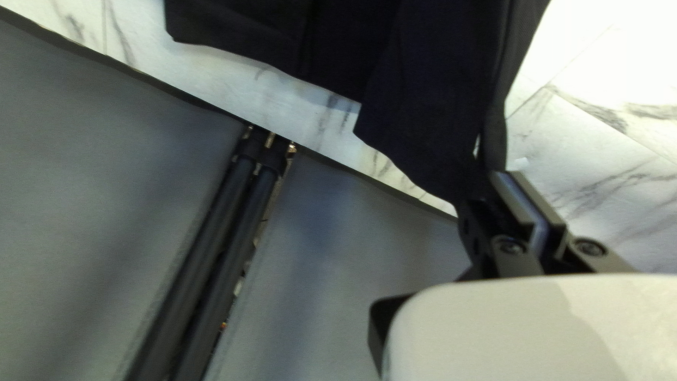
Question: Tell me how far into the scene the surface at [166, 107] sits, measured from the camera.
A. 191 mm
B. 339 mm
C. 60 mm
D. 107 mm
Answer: B

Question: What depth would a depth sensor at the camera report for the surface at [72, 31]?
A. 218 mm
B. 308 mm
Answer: B

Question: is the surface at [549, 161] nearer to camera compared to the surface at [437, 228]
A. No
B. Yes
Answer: B

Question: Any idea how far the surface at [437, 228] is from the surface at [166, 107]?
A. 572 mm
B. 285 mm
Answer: B

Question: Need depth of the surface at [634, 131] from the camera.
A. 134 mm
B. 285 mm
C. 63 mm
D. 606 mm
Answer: B

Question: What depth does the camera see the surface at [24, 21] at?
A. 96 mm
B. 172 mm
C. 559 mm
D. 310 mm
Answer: D

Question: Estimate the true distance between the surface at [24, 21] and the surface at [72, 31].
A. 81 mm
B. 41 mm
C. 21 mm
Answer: B

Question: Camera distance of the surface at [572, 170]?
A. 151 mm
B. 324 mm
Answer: B

